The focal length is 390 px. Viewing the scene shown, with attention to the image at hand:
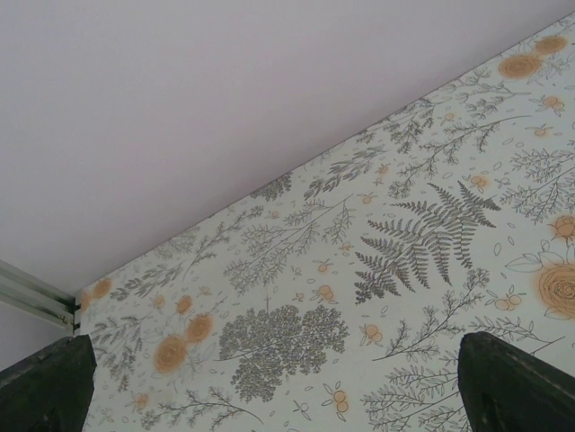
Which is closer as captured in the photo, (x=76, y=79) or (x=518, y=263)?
(x=518, y=263)

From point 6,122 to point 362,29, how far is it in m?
0.368

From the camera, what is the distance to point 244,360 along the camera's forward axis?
370 millimetres

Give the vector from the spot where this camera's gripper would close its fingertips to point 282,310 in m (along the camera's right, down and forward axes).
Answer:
(-0.002, 0.059, 0.289)

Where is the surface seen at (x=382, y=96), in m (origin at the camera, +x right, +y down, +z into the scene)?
(0.114, -0.144, 0.478)

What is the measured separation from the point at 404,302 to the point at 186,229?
11.88 inches

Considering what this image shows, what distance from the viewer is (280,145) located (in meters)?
0.478

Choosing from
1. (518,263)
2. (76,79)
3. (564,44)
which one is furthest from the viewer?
(564,44)

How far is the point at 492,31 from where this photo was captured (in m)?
0.463

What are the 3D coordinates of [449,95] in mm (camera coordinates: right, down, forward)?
(187, -139, 458)

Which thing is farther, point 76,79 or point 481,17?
point 481,17

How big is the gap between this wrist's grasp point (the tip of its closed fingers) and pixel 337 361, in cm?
26.4

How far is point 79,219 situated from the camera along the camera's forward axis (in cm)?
45.2

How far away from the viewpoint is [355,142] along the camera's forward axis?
0.473m

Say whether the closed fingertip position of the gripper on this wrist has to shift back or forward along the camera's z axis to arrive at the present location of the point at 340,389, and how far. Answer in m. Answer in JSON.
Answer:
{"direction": "forward", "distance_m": 0.230}

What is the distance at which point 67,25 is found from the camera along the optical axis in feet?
1.055

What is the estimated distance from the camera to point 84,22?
324mm

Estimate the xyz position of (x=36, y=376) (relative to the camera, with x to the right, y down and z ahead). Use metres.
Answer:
(-0.048, 0.030, 0.070)

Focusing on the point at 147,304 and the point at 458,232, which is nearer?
the point at 458,232

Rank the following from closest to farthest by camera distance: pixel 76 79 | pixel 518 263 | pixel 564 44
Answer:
1. pixel 518 263
2. pixel 76 79
3. pixel 564 44

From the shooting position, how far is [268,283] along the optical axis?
40.8 cm

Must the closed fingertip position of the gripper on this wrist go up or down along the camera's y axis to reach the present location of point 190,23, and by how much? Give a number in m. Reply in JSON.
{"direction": "up", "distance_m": 0.212}

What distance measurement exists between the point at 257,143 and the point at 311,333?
0.229 metres

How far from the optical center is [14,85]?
0.336 meters

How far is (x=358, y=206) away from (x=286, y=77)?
0.524ft

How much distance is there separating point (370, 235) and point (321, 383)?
14.9cm

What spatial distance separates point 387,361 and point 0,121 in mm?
412
